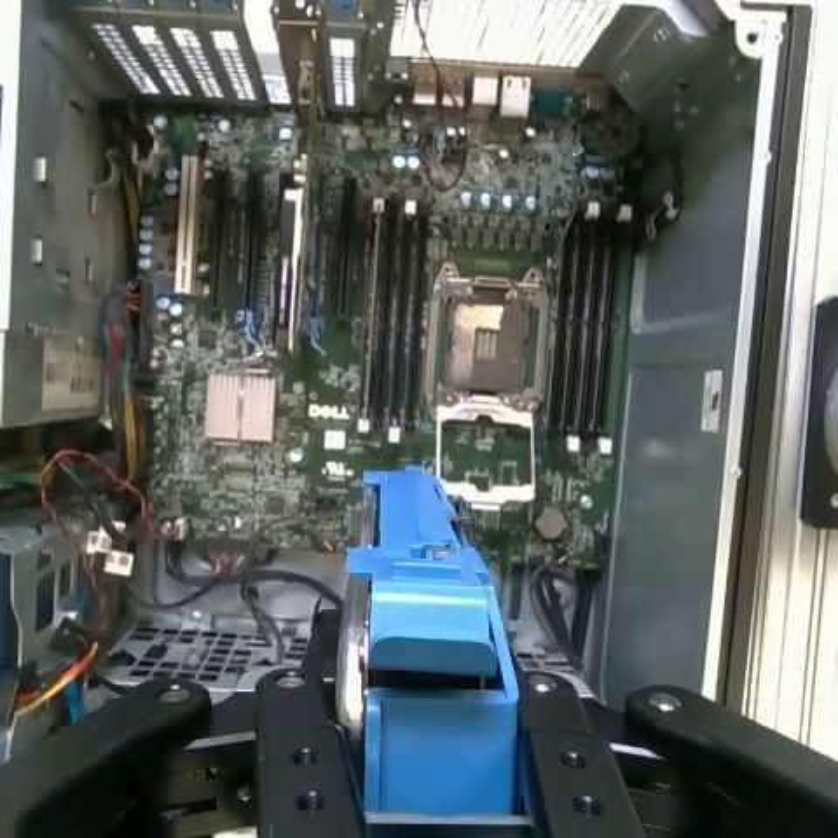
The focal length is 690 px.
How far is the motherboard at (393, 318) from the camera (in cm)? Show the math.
Actual size ≈ 30.8 cm
Edge pixels: (157, 303), (623, 334)
Size in the image = sqrt((623 - 157)^2 + (334 - 303)^2) = 467 px
Distance = focal length * actual size / size in the image = 690 * 30.8 / 467 = 45.5 cm
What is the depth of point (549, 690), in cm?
11.2
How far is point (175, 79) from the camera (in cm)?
41.6
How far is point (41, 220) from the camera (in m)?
0.335
